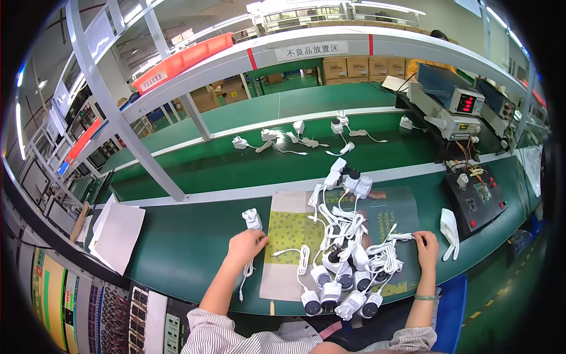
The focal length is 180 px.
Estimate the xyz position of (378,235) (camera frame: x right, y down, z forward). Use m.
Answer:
(0.293, 0.174, 0.460)

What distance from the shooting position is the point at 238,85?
271.9 cm

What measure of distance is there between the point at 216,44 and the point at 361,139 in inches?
27.84

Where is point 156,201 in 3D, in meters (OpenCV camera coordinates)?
(-0.636, 0.125, 0.776)

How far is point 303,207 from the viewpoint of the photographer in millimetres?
581

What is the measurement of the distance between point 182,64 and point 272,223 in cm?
55.6

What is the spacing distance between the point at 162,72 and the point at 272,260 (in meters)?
0.631

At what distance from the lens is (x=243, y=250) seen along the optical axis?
42.2 cm

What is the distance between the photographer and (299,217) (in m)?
0.562

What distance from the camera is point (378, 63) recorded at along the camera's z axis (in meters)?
1.919

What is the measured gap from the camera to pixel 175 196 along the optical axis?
720mm

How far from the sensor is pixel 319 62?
223.8cm

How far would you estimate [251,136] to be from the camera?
89.1 cm

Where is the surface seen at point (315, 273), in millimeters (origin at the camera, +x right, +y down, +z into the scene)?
(94, 248, 414)

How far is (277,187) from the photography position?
0.644m

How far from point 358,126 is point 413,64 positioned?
897 mm
